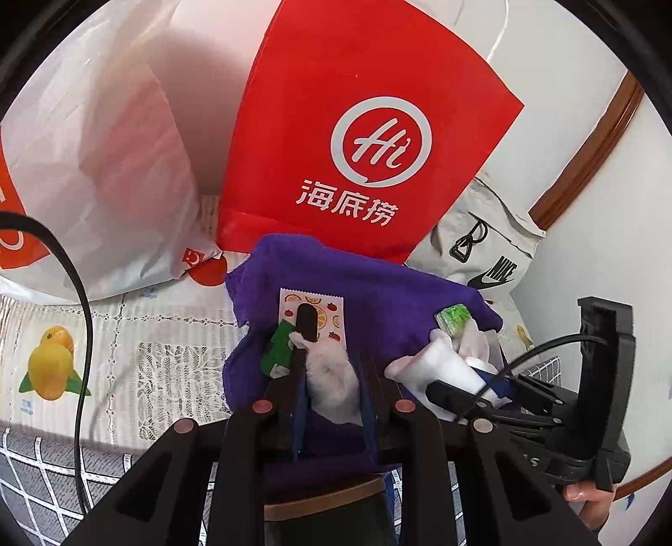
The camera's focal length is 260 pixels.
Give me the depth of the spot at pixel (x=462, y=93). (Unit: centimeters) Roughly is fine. 14
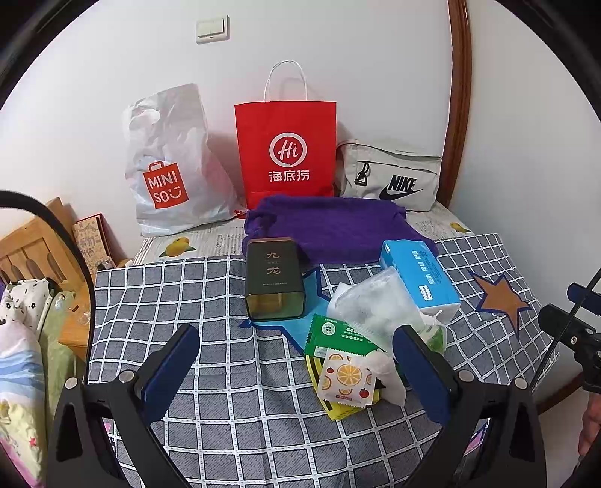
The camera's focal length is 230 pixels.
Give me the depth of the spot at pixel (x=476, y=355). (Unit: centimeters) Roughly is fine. 25
